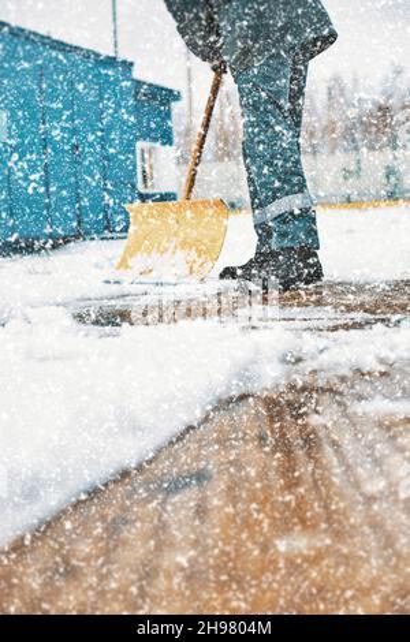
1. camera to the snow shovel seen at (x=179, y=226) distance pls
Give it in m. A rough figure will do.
About 3.32 m from the camera.
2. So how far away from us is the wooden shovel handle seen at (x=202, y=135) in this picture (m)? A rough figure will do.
Maybe 3.43 m.
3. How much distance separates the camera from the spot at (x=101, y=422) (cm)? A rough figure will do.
The depth is 186 cm.
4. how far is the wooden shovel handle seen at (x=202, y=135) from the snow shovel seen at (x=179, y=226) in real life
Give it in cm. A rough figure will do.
Just about 36 cm.
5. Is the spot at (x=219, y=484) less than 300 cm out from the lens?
Yes
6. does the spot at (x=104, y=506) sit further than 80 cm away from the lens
Yes
